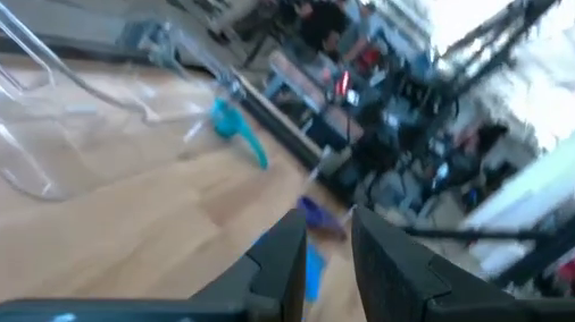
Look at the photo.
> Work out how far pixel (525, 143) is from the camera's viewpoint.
3.798 m
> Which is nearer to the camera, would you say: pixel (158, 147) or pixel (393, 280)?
Pixel (393, 280)
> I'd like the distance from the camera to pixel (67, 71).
0.428 m
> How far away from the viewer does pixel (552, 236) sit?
0.657 m
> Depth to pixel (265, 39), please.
4.087 m
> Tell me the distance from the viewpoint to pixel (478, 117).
3.727 m
